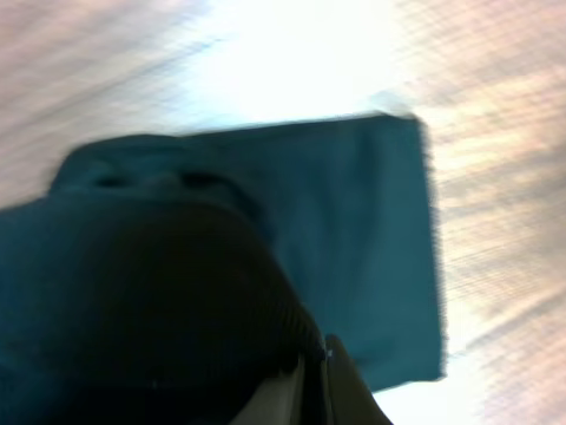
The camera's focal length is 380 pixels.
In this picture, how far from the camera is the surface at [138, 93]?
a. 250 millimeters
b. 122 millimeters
a. 250 millimeters

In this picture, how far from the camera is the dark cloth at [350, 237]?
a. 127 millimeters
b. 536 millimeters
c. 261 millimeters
c. 261 millimeters

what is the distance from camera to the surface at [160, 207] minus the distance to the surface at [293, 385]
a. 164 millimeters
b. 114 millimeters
a. 164 millimeters

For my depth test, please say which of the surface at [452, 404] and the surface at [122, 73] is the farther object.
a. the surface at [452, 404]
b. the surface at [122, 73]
a. the surface at [452, 404]

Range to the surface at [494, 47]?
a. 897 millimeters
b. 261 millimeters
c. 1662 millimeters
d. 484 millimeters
b. 261 millimeters

